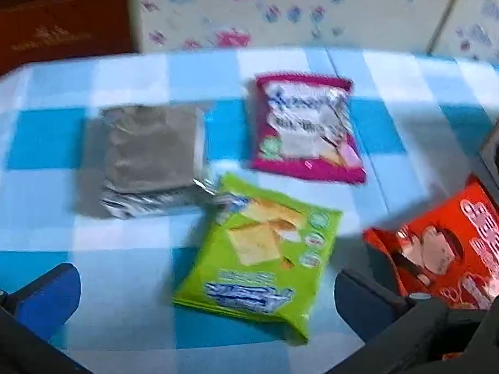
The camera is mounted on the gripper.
Question: If the silver foil packet seen at (145,159) were moved to the other side of the pink packet seen at (303,126), which way would it travel in the picture, left or right?
Answer: right

Question: If a person described the green cracker packet seen at (259,253) as being to the left of the silver foil packet seen at (145,159) here, did they make an error?
Answer: yes

Question: Ranked by vertical place in the image, with rank 1 nearest the top edge, which of the silver foil packet seen at (145,159) or the green cracker packet seen at (259,253) has the higher-numbered rank?
Answer: the green cracker packet

Question: To drag a selection box from the center of the pink packet seen at (303,126) to the center of the green cracker packet seen at (259,253) in top-origin pixel coordinates, would the y displacement be negative or positive?
Answer: positive

